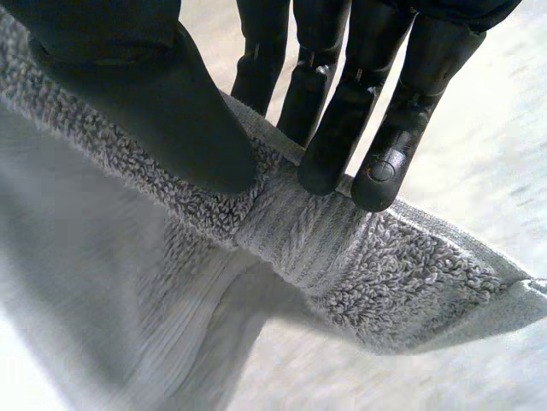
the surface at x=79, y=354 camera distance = 54.2cm.
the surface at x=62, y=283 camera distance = 56.6cm.
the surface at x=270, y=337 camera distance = 55.8cm.
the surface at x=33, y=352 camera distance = 54.0cm.
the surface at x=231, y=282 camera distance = 57.4cm.
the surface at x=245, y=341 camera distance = 55.6cm.
